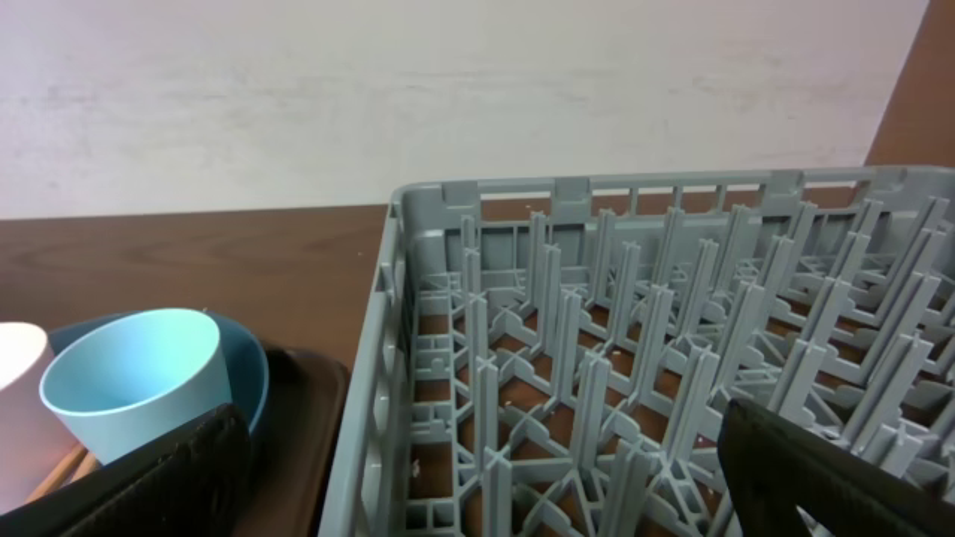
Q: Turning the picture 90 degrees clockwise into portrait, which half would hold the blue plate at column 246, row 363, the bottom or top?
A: top
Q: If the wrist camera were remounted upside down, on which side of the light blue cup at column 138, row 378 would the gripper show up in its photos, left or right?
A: left
